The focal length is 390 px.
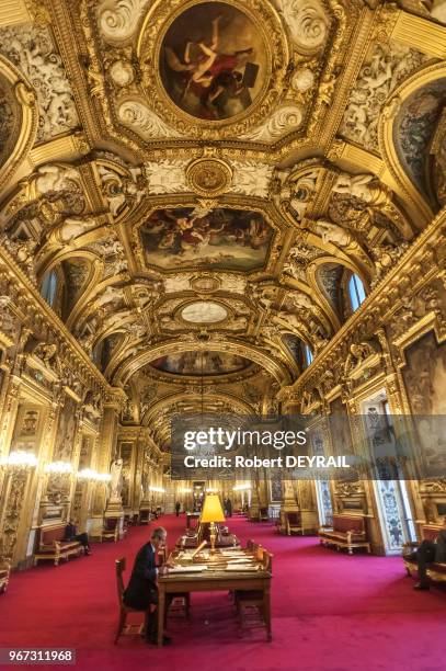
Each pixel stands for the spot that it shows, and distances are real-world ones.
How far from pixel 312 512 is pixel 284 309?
340 inches

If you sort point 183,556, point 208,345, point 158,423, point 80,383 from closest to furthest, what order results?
point 183,556 → point 80,383 → point 208,345 → point 158,423

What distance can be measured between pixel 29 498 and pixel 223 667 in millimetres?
7613

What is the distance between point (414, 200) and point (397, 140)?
4.02 ft

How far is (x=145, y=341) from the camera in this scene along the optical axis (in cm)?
1881

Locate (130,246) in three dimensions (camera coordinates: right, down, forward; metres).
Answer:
(-2.82, -2.73, 11.85)

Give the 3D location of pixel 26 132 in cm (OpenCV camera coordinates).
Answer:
(-373, -387, 737)

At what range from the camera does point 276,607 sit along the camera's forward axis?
5.69 meters

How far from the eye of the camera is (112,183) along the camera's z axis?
30.8 ft

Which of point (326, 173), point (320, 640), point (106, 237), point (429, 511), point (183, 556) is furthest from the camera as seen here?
point (106, 237)

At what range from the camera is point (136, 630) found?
15.1 ft

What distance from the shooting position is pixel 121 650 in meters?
4.18

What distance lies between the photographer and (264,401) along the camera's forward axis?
26297mm

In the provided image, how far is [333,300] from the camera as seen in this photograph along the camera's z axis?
13.2 meters

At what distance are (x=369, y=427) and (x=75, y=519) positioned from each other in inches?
409

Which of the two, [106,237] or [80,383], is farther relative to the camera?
[80,383]

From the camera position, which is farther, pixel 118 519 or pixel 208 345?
pixel 208 345

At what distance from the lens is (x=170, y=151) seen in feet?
29.4

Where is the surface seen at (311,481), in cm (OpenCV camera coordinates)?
(376, 620, 1642)

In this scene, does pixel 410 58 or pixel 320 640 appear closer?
pixel 320 640

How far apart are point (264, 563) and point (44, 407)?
26.4ft

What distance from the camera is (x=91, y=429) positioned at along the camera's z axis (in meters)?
15.4

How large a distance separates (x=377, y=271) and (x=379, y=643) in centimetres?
741
